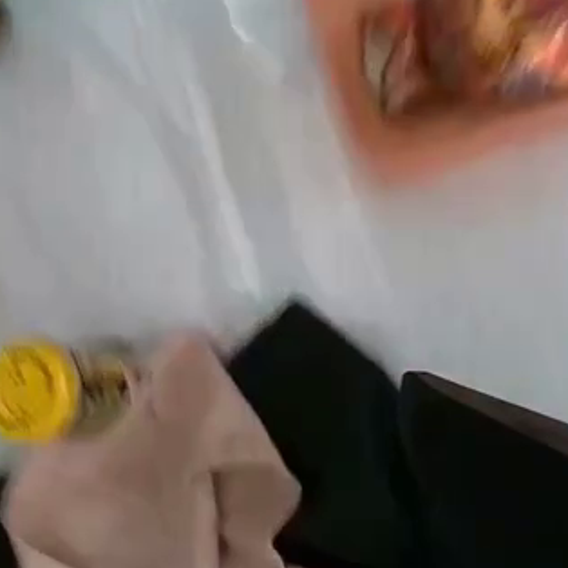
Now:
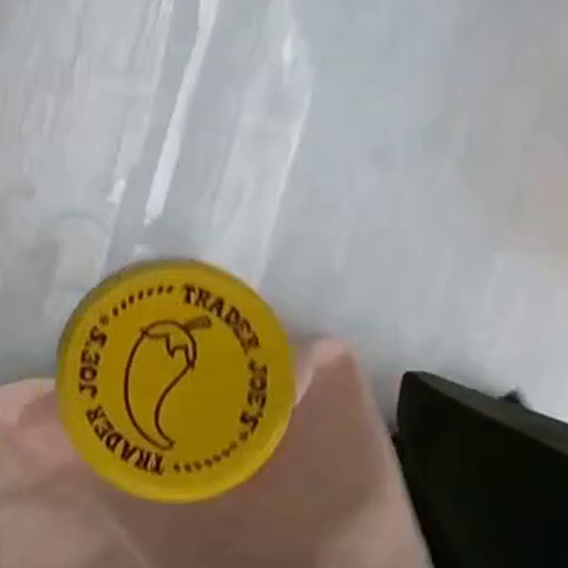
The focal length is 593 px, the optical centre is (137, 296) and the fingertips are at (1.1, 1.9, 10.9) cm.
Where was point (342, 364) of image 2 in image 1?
[188, 347]
